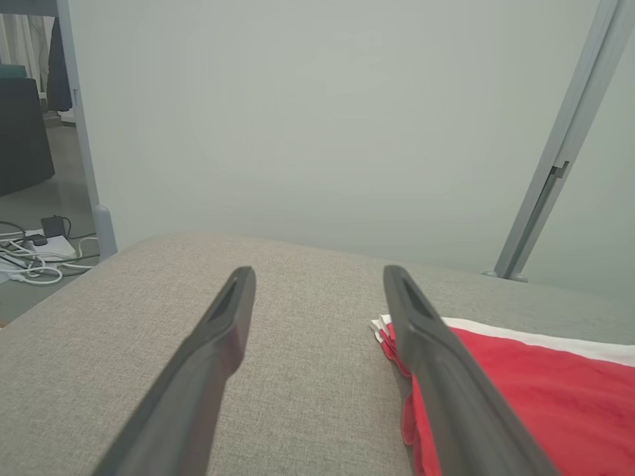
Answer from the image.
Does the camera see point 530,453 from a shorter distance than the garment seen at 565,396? Yes
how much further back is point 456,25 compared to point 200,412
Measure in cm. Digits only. 50.0
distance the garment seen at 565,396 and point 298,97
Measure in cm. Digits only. 62.3
